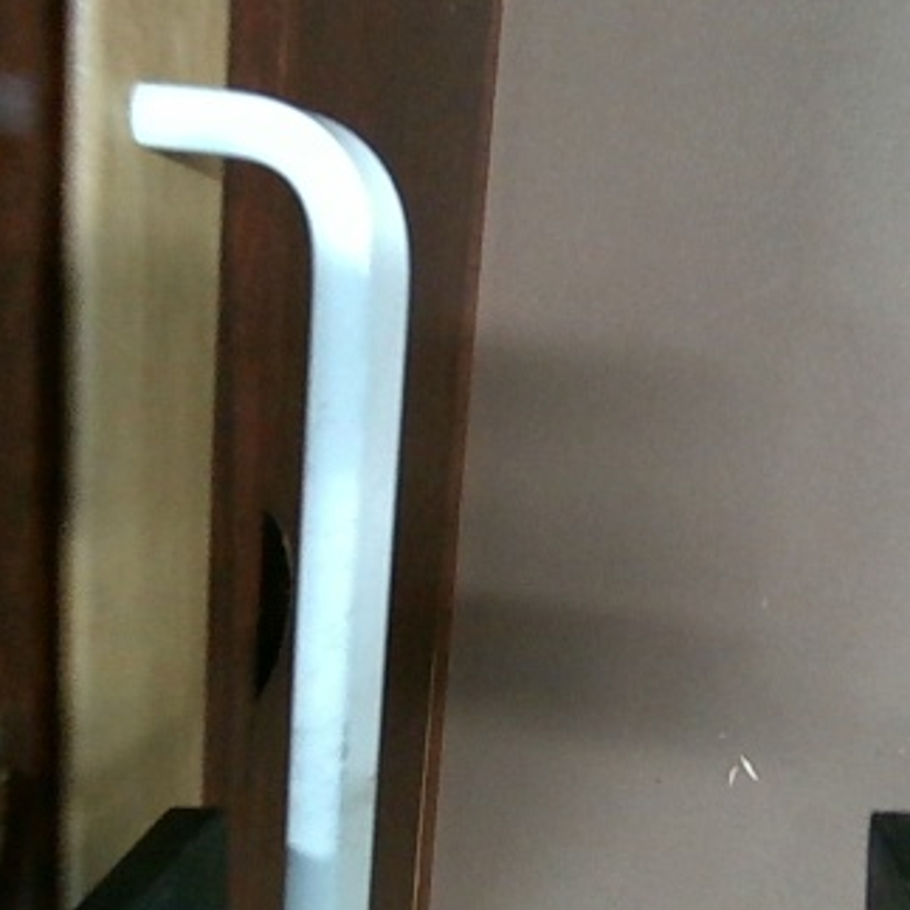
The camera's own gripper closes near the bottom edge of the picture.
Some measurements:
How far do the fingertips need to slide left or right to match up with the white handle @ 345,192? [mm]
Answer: left 20 mm
